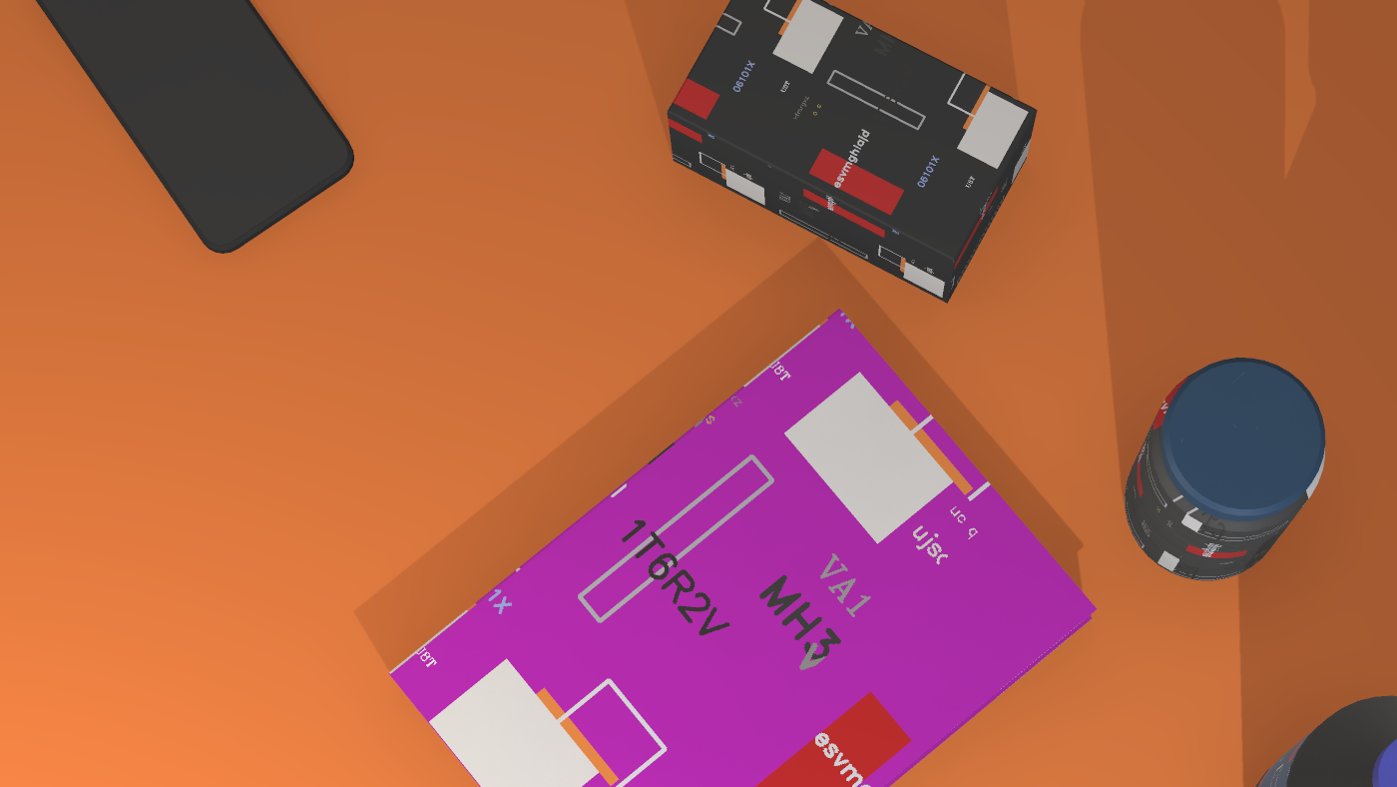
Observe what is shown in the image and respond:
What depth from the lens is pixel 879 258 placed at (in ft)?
4.68

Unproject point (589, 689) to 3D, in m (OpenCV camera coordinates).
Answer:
(-0.042, 0.114, 1.385)

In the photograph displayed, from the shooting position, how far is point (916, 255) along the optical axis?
139.2 cm

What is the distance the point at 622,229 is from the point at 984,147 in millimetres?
159

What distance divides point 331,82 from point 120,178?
0.09m

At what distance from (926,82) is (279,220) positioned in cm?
27.0

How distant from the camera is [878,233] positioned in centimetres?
139.1

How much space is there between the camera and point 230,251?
4.750 ft

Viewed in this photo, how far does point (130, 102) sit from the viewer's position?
4.781ft

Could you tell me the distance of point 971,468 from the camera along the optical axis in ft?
4.59

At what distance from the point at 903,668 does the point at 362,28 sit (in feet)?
1.13

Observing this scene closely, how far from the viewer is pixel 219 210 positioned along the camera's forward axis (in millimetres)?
1447

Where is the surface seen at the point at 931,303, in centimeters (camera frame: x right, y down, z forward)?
(9.3, -3.6, 143.9)

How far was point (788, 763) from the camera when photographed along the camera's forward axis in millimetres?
1377

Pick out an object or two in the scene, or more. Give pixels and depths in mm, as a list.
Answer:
- jar (1224,468): 1282 mm
- box (851,136): 1381 mm
